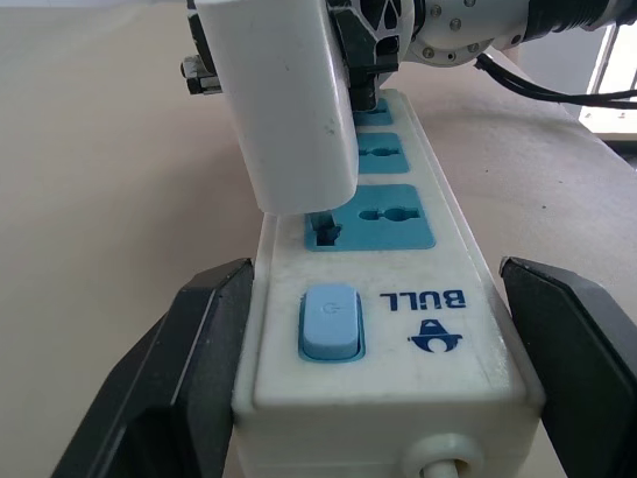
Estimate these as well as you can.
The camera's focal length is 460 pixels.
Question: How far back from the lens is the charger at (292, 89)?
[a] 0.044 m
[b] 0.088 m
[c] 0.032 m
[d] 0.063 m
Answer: [b]

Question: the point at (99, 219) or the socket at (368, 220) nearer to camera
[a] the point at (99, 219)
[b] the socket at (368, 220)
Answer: [b]

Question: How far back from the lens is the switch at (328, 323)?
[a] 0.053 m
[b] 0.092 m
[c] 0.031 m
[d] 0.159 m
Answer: [b]

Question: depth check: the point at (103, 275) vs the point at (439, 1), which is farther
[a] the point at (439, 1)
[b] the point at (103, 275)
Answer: [a]

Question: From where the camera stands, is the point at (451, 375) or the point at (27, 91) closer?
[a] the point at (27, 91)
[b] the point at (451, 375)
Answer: [b]

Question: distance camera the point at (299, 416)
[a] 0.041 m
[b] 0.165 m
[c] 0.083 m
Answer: [c]

